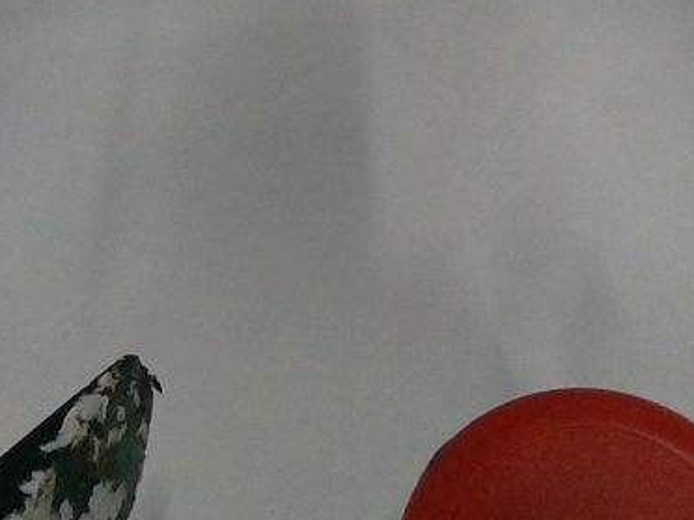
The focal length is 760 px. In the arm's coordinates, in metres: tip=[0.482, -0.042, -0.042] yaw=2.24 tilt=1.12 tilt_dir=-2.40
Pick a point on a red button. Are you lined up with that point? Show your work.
Red button: pixel (603, 519)
Where the gripper would land if lowered straight down: (486, 466)
Gap right in the picture ≈ 0.013 m
Gap up in the picture ≈ -0.023 m
Picture right, in the arm's axes = (cos(yaw), sin(yaw)) = (cos(2.24), sin(2.24)) = (-0.620, 0.784)
Picture up, in the arm's axes = (-sin(yaw), cos(yaw)) = (-0.784, -0.620)
Move = gap right × picture right + gap up × picture up = 0.013 × (-0.620, 0.784) + (-0.023) × (-0.784, -0.620) = (0.010, 0.024) m
Goal = tip + move = (0.482, -0.042) + (0.010, 0.024) = (0.492, -0.018) m
Distance to move = √(0.010² + 0.024²) = 0.026 m
Lined up (within 0.02 m)? 0.026 ≥ 0.02, so no
